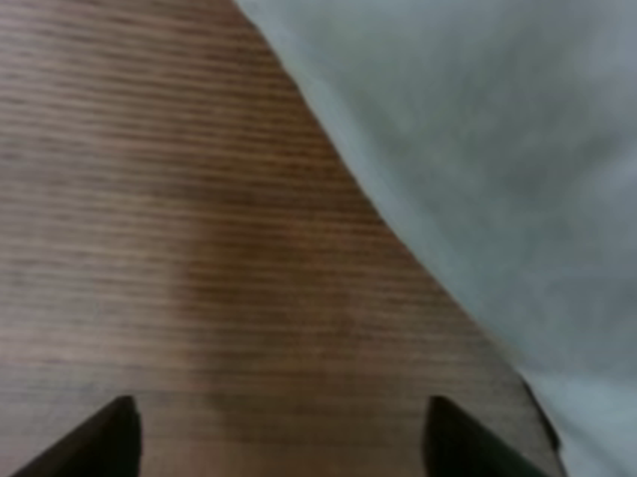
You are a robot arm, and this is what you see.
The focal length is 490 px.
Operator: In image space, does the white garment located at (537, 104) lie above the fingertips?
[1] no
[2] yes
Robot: [2] yes
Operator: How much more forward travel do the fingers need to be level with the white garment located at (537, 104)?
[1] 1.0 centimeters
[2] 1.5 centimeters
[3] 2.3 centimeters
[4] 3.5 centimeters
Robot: [4] 3.5 centimeters
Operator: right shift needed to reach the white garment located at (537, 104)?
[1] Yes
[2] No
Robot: [1] Yes
